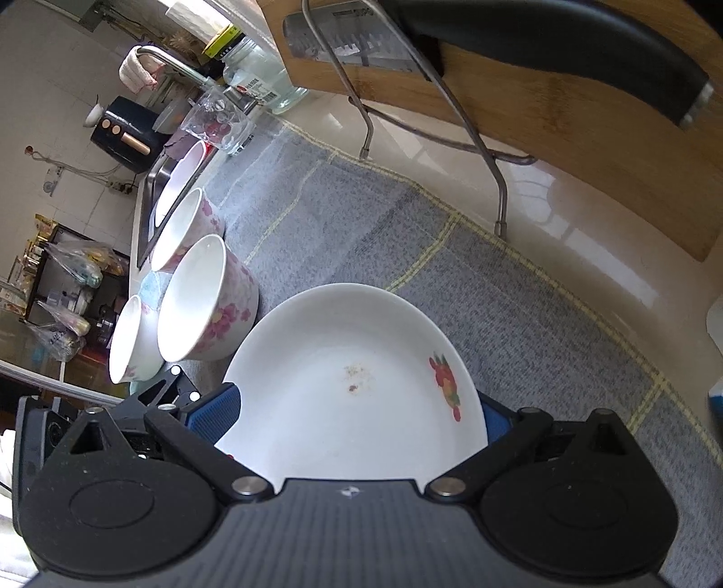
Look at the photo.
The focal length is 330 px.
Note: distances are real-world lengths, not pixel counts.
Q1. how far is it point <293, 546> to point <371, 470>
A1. I get 108 millimeters.

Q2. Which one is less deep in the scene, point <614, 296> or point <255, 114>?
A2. Point <614, 296> is nearer the lens.

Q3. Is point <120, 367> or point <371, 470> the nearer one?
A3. The closer one is point <371, 470>.

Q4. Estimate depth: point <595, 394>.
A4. It's roughly 118 millimeters from the lens.

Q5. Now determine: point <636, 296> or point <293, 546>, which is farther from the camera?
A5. Point <636, 296> is more distant.

